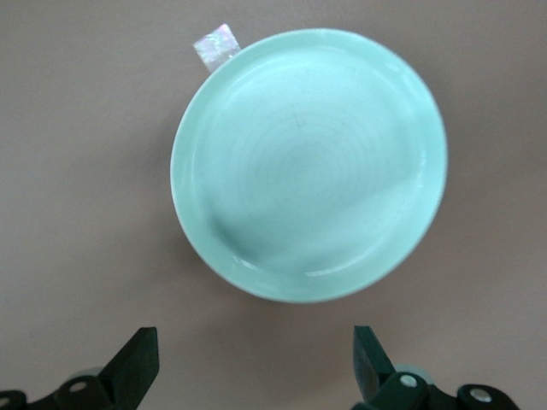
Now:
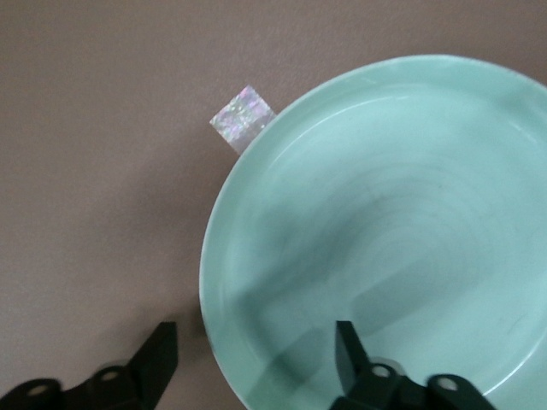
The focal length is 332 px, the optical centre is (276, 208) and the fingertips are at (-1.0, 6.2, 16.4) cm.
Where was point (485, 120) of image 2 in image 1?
[377, 83]
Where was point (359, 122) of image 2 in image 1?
[296, 67]
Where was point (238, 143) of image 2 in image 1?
[211, 65]
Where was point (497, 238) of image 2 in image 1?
[373, 166]
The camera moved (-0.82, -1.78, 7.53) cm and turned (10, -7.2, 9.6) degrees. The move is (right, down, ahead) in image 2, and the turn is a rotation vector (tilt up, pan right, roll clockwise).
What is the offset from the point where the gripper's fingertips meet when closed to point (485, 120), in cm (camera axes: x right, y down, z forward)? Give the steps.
Same point in image 1: (377, 83)
Lens distortion: small
Without the rotation = (377, 83) rotated by (-10, 7.2, -9.6) degrees = (400, 124)
Disparity in x = 400 - 485 = -85 px
Pixels from centre = 400 - 276 = 124 px
Depth = (focal length · move right - pixels from centre · move ahead) / disparity = (332 · (-0.82) - 124 · 7.53) / (-85) = (-272.24 - 933.72) / (-85) = -1205.96 / (-85) = 14.2 cm
Right of the camera = (x - centre x) · depth / focal length = (485 - 276) · 14.2 / 332 = 8.9 cm
Down from the camera = (y - centre y) · depth / focal length = (120 - 208) · 14.2 / 332 = -3.8 cm
From the fingertips = (right, down, depth) - fingertips = (8.9, -3.8, 14.2) - (-1.0, 6.2, 16.4) = (9.9, -10.0, -2.2) cm
Would the fingertips close on that exact spot? no
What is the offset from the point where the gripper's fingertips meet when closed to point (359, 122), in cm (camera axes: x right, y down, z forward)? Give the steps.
Same point in image 1: (296, 67)
Lens distortion: small
Without the rotation = (296, 67) rotated by (-10, 7.2, -9.6) degrees = (318, 125)
Disparity in x = 318 - 359 = -41 px
Pixels from centre = 318 - 276 = 42 px
Depth = (focal length · move right - pixels from centre · move ahead) / disparity = (332 · (-0.82) - 42 · 7.53) / (-41) = (-272.24 - 316.26) / (-41) = -588.5 / (-41) = 14.4 cm
Right of the camera = (x - centre x) · depth / focal length = (359 - 276) · 14.4 / 332 = 3.6 cm
Down from the camera = (y - centre y) · depth / focal length = (122 - 208) · 14.4 / 332 = -3.7 cm
From the fingertips = (right, down, depth) - fingertips = (3.6, -3.7, 14.4) - (-1.0, 6.2, 16.4) = (4.6, -9.9, -2.0) cm
Would the fingertips close on that exact spot? no
